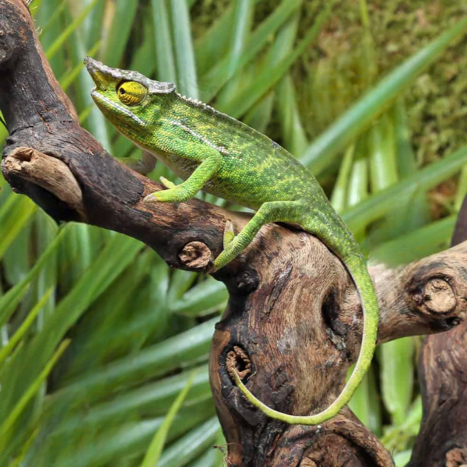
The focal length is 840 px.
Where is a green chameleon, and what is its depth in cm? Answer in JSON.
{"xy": [237, 182], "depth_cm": 25.1}
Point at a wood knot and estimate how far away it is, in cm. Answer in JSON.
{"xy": [238, 363], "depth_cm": 24.2}
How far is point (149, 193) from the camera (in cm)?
23.2
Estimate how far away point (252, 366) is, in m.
0.240
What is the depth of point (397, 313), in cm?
26.2
